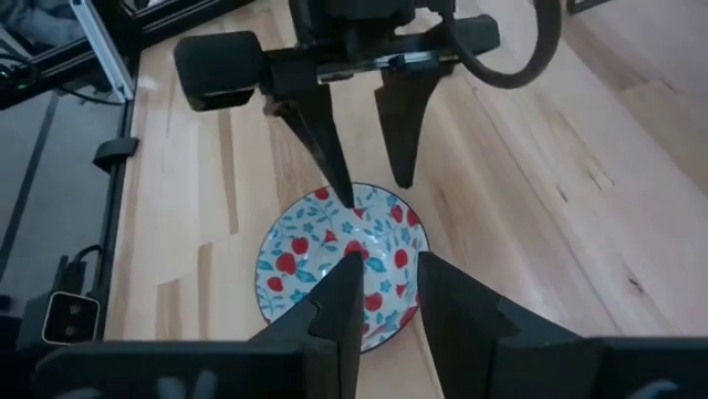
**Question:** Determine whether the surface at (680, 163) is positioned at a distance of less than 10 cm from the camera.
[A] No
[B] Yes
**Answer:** [A]

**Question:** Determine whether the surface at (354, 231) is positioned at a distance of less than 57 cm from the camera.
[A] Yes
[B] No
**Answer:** [A]

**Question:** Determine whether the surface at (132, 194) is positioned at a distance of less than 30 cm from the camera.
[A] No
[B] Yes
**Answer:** [A]

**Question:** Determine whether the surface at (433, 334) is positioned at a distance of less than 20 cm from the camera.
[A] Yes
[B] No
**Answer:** [A]

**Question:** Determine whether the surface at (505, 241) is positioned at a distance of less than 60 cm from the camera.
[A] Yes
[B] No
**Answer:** [A]

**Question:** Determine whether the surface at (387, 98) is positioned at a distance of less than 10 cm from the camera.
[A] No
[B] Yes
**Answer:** [A]

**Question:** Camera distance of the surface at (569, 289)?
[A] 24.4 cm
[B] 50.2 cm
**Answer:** [A]

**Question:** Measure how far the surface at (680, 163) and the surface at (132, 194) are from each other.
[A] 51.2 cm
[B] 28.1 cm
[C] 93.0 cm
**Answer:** [A]

